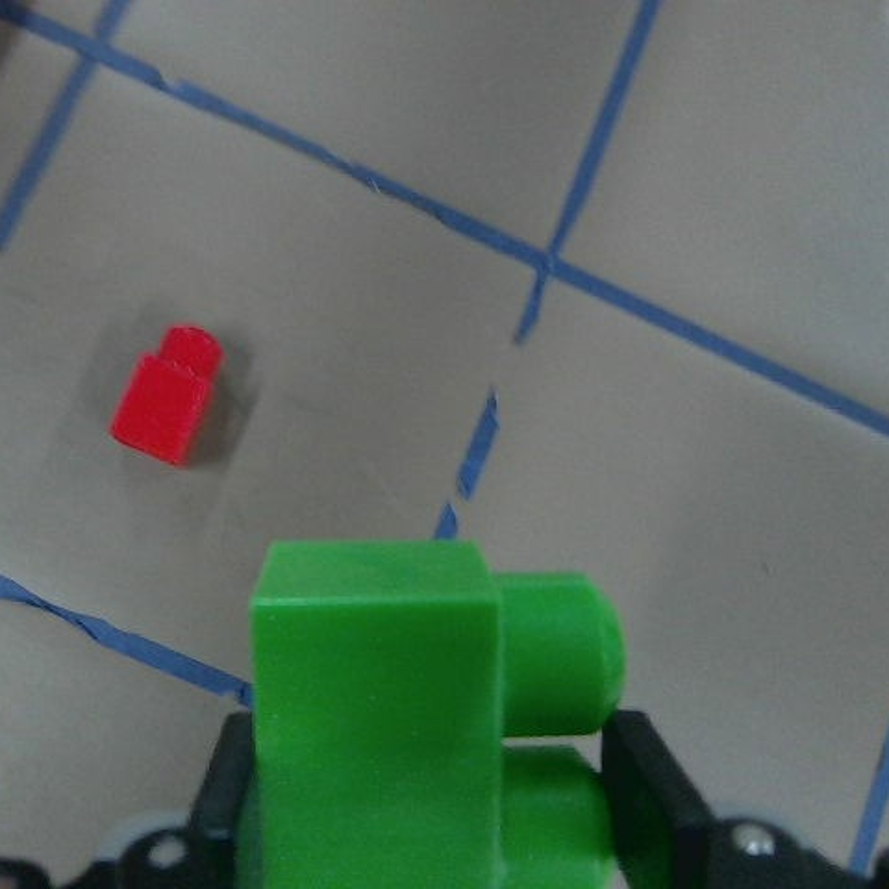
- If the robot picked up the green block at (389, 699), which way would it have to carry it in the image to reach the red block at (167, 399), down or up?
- up
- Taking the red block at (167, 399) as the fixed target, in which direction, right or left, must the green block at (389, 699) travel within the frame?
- left
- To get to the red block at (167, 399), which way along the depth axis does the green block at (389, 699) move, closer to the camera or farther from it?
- farther
